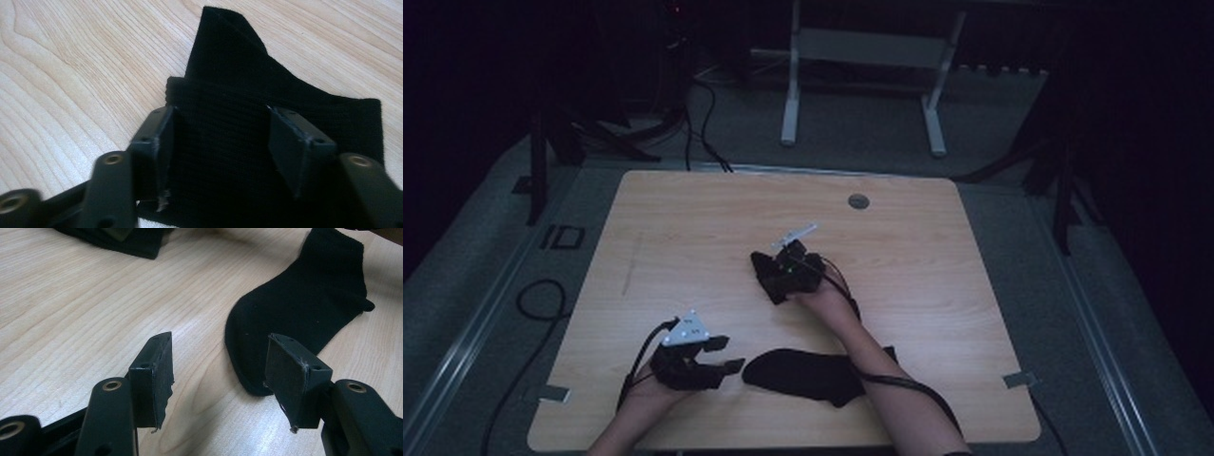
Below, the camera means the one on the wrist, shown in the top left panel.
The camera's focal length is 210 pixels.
Depth reading at the folded black knit sock seen at column 228, row 95, in m? Roughly is fine. Answer in JSON. Answer: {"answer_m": 0.10}
Find the distance between the spot at column 197, row 130 and the camera. (Unit: m) Roughly is fine. Answer in JSON. Answer: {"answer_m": 0.09}
what depth is the spot at column 171, row 73 at
(Unit: m) Roughly is fine. Answer in JSON. Answer: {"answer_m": 0.13}
How far off is the spot at column 197, row 130 from the folded black knit sock seen at column 228, row 95, in m? Roughly is fine. Answer in JSON. Answer: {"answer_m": 0.02}
Along the viewing direction, how far away is the spot at column 210, row 57, in m? Roughly is fine. Answer in JSON. Answer: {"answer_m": 0.11}
